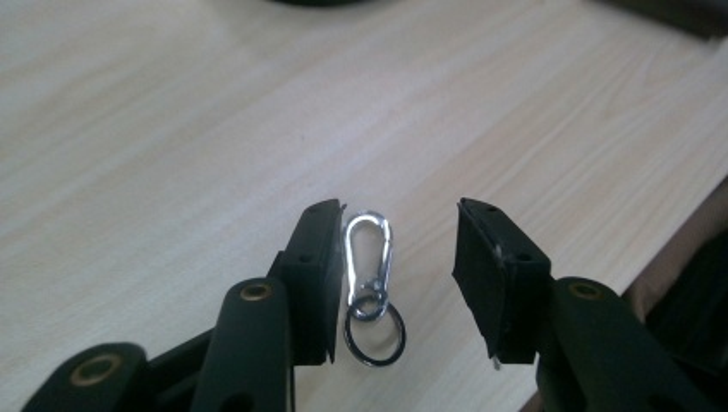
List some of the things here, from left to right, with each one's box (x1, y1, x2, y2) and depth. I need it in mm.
- silver carabiner: [343, 211, 393, 321], 169 mm
- black key ring: [343, 295, 407, 367], 165 mm

